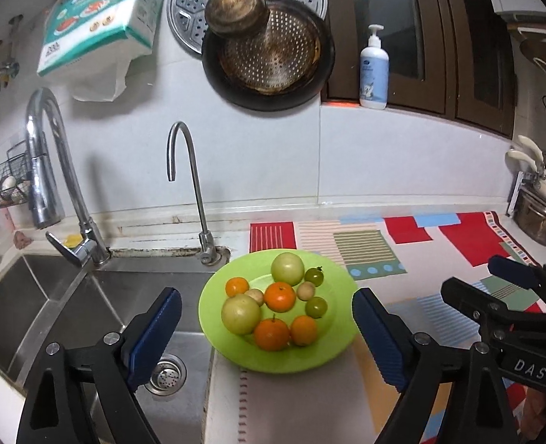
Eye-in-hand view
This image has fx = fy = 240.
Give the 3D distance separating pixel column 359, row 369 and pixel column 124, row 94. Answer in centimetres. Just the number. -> 58.9
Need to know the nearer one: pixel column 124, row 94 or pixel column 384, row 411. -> pixel column 384, row 411
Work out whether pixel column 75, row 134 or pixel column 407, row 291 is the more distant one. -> pixel column 75, row 134
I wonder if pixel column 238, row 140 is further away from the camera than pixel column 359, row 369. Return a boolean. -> true
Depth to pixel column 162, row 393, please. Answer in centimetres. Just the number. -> 20.7
